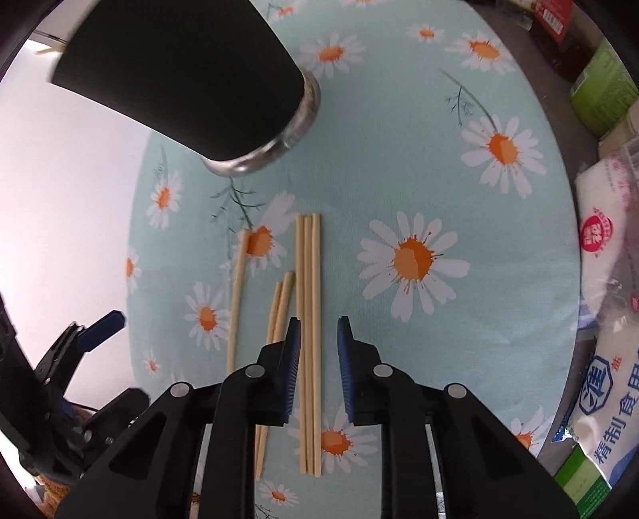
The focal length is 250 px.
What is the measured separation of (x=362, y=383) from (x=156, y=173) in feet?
0.928

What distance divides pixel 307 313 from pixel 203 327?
0.094m

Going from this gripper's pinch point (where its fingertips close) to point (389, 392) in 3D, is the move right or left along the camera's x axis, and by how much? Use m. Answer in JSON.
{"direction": "right", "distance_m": 0.022}

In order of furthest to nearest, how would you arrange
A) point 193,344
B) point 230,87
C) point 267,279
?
point 193,344 > point 267,279 > point 230,87

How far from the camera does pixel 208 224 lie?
182 millimetres

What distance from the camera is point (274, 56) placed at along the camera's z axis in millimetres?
106

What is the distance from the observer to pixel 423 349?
124 mm

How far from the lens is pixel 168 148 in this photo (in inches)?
8.50

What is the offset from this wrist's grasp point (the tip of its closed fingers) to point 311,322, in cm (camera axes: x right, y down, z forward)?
(-0.5, -0.2, 1.8)

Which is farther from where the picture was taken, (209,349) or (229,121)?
(209,349)

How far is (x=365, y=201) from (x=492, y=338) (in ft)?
0.367

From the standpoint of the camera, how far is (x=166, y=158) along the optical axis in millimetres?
215

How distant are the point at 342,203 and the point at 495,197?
0.095 meters

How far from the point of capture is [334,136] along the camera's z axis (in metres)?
0.149

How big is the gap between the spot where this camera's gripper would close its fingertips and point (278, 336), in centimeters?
3.7

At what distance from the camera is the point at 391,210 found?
13.5cm

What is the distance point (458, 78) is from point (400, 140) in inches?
3.15

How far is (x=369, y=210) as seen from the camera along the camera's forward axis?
0.457 ft

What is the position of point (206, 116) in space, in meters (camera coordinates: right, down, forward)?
(-0.064, -0.086, 0.112)

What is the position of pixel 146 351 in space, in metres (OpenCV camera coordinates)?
(-0.189, 0.095, 0.212)

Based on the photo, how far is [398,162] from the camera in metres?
0.134

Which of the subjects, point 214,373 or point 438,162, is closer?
point 438,162

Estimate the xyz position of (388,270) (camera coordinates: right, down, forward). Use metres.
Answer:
(0.040, 0.003, 0.134)

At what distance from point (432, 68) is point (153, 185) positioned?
29.2cm

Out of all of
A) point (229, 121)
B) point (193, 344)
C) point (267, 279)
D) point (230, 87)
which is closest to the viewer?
point (230, 87)

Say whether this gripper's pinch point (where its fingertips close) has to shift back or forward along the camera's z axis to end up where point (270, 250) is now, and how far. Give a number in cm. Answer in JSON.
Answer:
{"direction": "forward", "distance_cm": 3.1}
